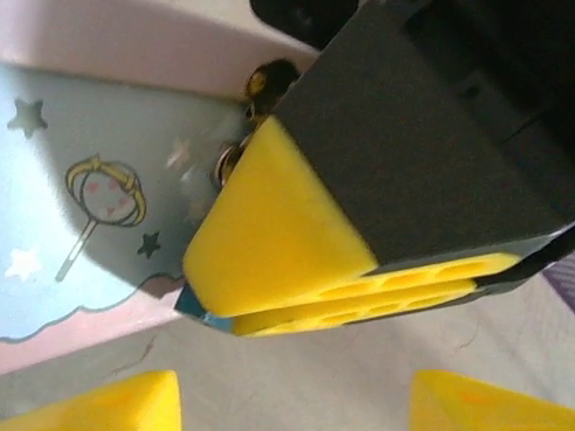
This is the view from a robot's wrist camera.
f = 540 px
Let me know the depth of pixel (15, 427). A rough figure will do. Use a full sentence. From the look of it, pixel (15, 427) is 0.07m from the camera.
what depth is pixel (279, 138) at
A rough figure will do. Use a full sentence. In camera coordinates, pixel (279, 138) has a depth of 0.10m.
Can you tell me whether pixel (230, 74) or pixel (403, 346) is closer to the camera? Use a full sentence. In the depth comparison of pixel (230, 74) and pixel (403, 346), the closer one is pixel (230, 74).
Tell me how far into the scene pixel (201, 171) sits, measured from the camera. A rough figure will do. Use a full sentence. The photo places pixel (201, 171) at a depth of 0.12m.
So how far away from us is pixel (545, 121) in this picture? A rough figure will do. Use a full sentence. The range from the camera to pixel (545, 121) is 0.11m.
